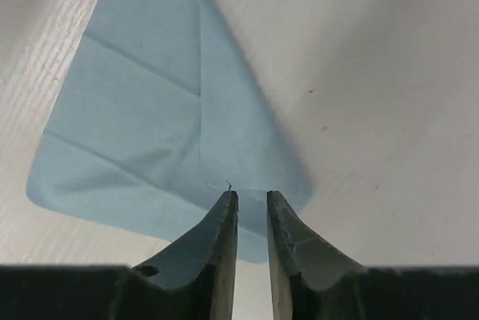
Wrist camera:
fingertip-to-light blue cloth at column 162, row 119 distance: 67 millimeters
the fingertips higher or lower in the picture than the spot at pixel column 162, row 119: lower
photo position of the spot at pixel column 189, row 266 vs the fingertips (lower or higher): lower
